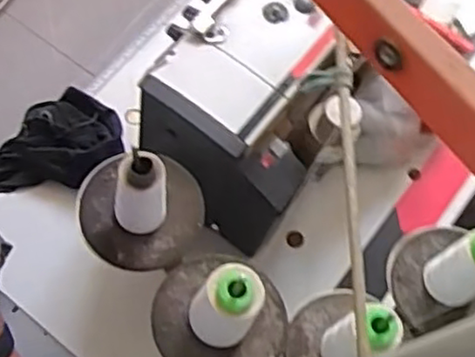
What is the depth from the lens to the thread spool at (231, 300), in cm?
57.4
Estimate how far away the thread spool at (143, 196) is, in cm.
61.2
